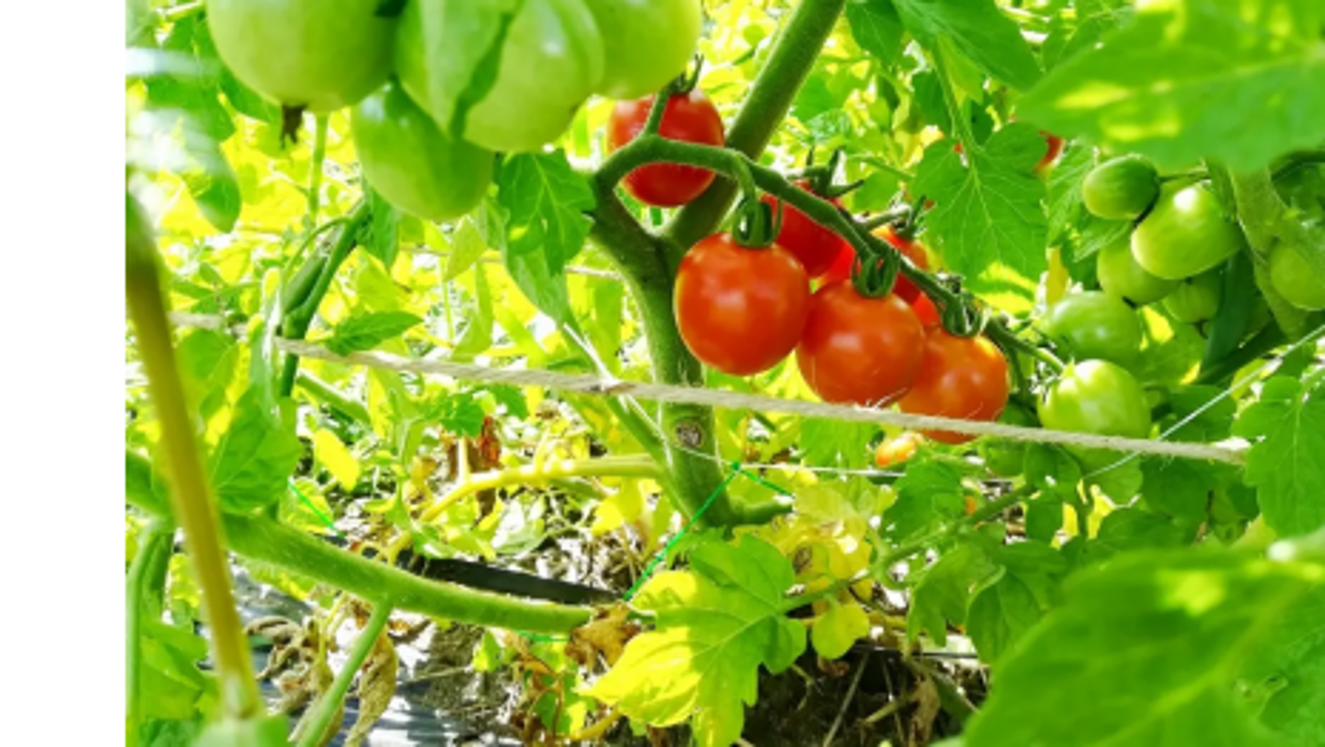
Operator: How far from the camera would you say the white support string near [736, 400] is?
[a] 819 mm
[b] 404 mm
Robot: [b]
